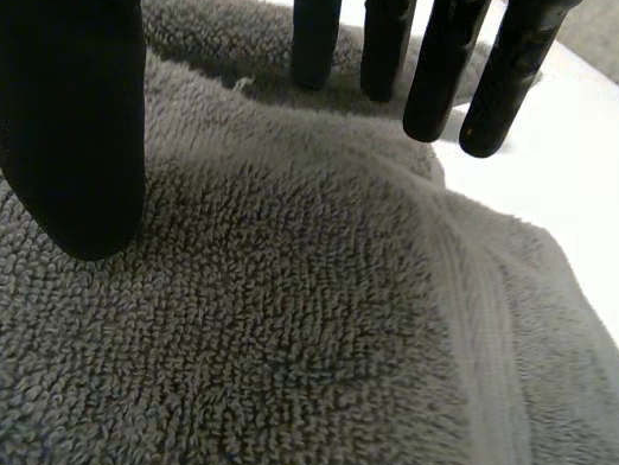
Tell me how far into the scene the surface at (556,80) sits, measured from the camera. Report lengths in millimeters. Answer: 485 millimeters
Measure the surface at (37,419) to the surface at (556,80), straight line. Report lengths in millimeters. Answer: 539 millimeters
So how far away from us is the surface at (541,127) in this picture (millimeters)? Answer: 379 millimeters
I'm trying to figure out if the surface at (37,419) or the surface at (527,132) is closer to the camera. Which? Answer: the surface at (37,419)
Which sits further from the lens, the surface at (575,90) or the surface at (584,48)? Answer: the surface at (584,48)
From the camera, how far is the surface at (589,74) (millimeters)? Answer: 549 millimeters
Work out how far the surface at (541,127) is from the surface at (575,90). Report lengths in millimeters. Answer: 149 millimeters
